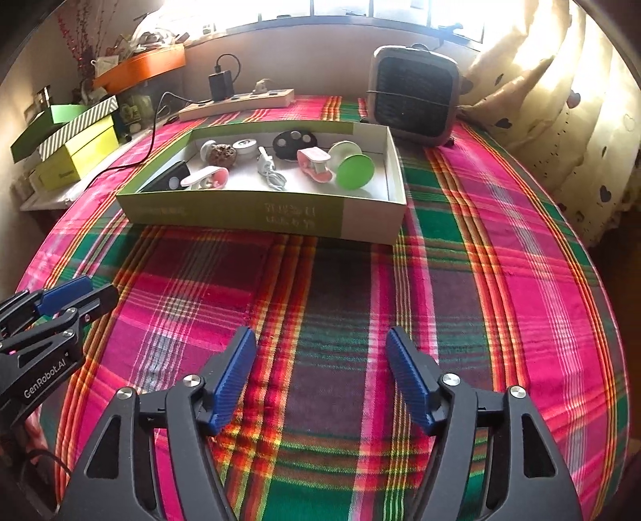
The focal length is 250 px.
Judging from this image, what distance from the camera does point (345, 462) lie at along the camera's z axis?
86mm

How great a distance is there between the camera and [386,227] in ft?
0.50

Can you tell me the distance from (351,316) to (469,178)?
0.747 feet

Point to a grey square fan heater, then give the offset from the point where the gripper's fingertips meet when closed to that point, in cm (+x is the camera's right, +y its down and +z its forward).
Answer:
[415,98], offset (11.6, -24.3, 10.2)

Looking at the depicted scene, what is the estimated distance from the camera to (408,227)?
17.7 centimetres

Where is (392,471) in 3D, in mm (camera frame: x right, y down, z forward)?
(34, 93, 81)

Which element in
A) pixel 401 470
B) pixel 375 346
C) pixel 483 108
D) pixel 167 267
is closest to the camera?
pixel 401 470

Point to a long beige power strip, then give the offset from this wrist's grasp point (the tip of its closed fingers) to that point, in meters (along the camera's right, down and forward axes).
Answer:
(236, 103), offset (-0.165, -0.368, 0.265)

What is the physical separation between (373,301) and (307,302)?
38mm

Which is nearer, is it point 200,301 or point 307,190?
point 200,301

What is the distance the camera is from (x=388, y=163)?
0.21 meters

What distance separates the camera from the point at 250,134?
251mm

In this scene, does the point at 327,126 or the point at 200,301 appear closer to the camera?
the point at 200,301

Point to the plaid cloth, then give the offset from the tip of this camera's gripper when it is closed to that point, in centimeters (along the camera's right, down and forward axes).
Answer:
(481, 281), offset (11.3, -2.8, 1.7)

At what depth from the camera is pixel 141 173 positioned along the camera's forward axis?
187 millimetres

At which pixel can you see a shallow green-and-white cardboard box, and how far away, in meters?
(257, 215), 0.160 meters

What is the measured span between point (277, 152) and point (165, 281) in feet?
0.53

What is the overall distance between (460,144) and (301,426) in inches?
16.20

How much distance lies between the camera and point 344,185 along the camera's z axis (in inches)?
7.83

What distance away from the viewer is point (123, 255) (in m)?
0.17

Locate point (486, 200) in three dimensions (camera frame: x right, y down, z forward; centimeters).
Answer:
(17.6, -7.1, 20.7)
